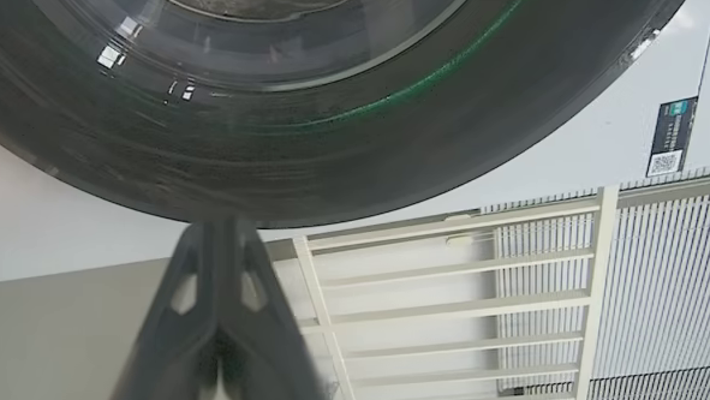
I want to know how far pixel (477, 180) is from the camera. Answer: Depth: 0.442 meters.
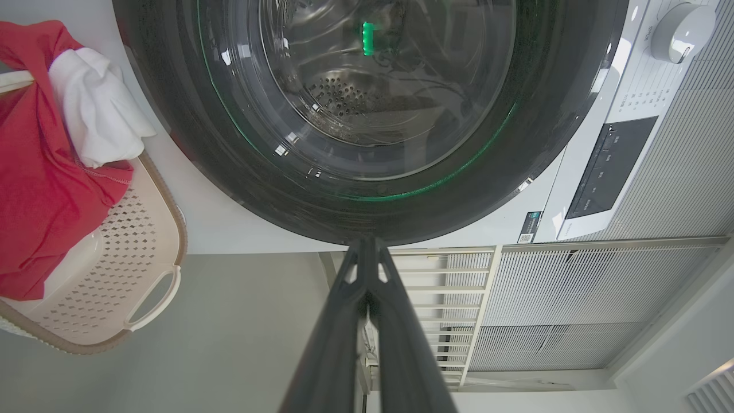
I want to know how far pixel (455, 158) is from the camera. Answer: Depth: 0.383 meters.
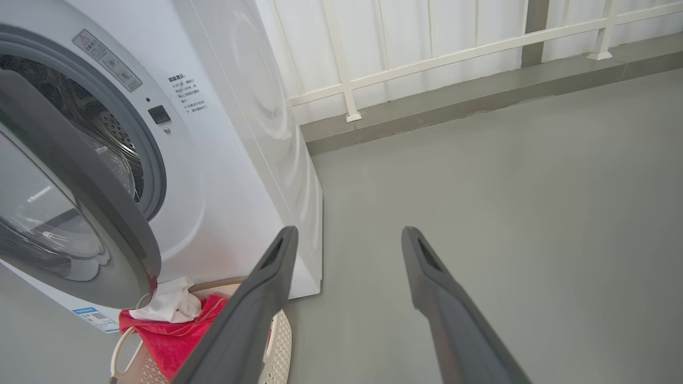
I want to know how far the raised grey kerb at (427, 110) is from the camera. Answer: Depth: 1.183 meters.
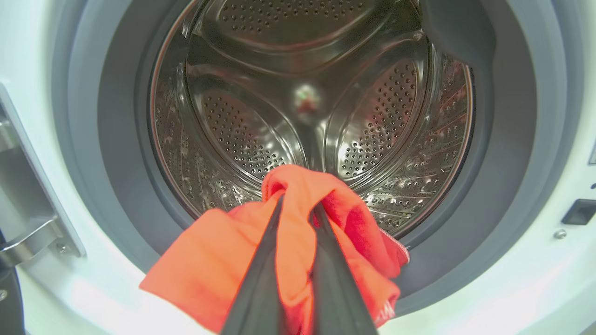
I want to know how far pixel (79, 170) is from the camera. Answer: Depth: 0.154 meters.
